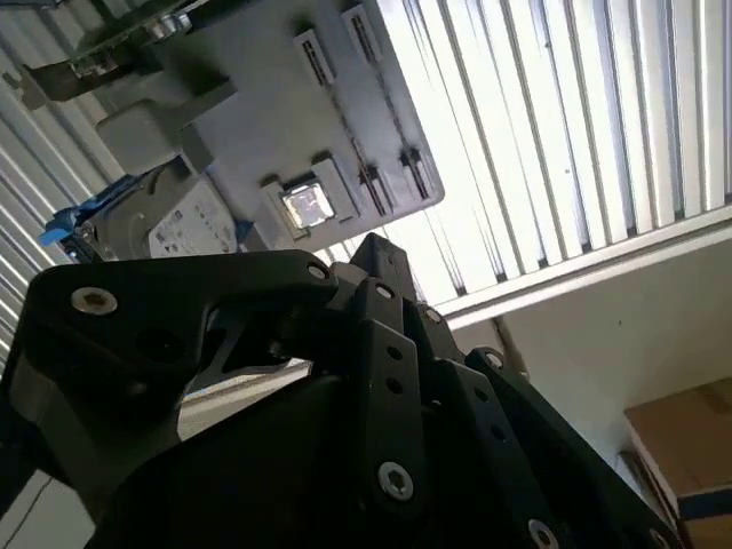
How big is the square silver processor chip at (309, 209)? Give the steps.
Real size ≈ 3.4 cm
Endpoints: (298, 186), (317, 224)
Size in pixels = √((317 − 298)² + (224 − 186)²) = 42 px
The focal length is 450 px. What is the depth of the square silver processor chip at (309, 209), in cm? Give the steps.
Distance = focal length × real size ÷ size in pixels = 450 × 3.4 ÷ 42 = 36.4 cm
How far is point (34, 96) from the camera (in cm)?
22.2
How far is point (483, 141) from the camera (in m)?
0.357
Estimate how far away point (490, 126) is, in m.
0.350
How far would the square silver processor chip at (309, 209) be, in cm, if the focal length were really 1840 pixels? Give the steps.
Distance = focal length × real size ÷ size in pixels = 1840 × 3.4 ÷ 42 = 149.0 cm
